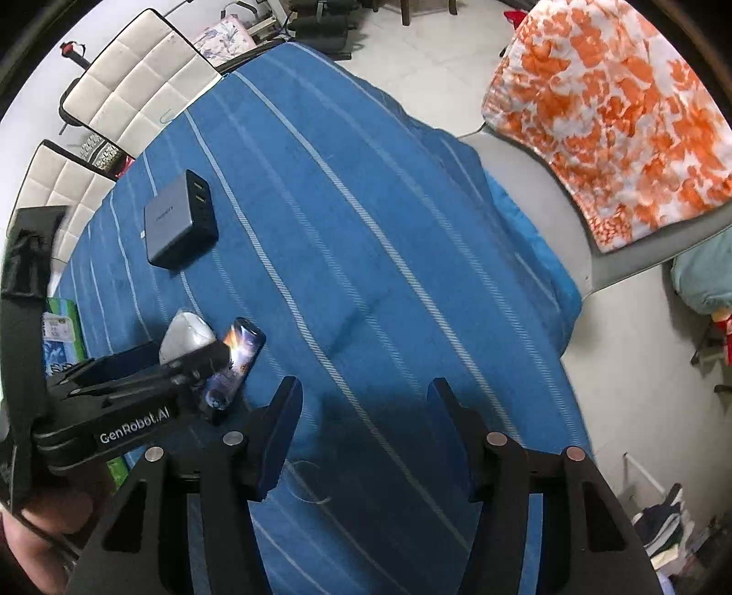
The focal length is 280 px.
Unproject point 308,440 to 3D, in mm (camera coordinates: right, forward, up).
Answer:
(-34, 161, -81)

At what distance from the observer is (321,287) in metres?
0.164

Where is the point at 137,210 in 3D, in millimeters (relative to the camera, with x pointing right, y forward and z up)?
(-225, 201, 100)

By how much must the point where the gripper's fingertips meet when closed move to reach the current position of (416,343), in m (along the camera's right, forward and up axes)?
(0.028, 0.024, 0.018)

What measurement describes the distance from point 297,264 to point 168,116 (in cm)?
92.5

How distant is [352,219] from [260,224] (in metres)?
0.064

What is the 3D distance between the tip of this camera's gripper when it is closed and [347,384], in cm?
3.2

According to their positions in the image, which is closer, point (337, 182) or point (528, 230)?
point (337, 182)

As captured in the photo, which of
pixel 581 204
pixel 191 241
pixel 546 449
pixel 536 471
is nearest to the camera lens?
pixel 536 471

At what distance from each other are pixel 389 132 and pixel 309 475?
0.771 feet

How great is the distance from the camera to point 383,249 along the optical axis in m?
0.159

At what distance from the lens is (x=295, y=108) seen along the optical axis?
0.176 m

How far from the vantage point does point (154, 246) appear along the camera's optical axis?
16.1 centimetres

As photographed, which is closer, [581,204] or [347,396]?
[347,396]

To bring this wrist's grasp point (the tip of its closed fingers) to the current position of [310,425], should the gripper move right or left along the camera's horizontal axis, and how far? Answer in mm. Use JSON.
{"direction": "left", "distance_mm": 34}

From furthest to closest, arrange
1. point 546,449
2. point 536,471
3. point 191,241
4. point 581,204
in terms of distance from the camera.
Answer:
1. point 581,204
2. point 191,241
3. point 546,449
4. point 536,471

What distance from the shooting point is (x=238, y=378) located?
0.166 metres

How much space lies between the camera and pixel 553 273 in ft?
1.287

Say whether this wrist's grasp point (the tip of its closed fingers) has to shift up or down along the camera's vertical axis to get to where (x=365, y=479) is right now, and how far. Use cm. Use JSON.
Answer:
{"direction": "down", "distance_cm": 6.9}

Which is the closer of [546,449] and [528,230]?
[546,449]

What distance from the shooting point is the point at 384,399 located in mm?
155

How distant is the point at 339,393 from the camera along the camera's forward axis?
0.160 m

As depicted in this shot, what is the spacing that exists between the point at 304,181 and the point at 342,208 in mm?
35

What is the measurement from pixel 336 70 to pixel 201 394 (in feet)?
0.907

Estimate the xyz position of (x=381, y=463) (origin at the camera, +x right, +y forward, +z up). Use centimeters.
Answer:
(1.1, 15.3, -9.2)

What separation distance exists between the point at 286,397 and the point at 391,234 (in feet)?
0.354

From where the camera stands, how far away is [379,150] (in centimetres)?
16.3
